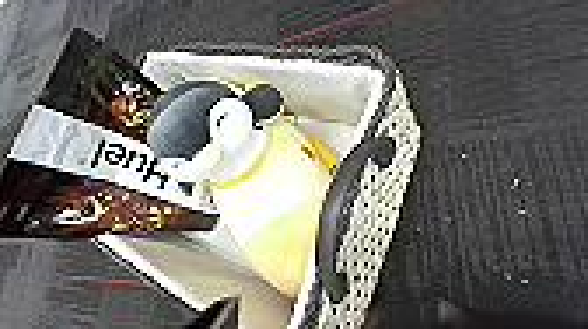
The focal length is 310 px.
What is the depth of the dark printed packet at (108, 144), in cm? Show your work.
Physical size ≈ 22.4 cm
Edge pixels: (108, 47), (108, 229)
Size in the image = 229 - 47 = 182 px
Distance from the camera = focal length * physical size / size in the image = 310 * 22.4 / 182 = 38.2 cm
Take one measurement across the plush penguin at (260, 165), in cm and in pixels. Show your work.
Physical size ≈ 12.7 cm
Edge pixels: (219, 203), (300, 130)
Size in the image = sqrt((300 - 219)^2 + (203 - 130)^2) = 109 px
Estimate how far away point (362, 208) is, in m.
0.283
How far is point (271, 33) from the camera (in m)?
0.591
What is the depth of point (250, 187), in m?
0.333
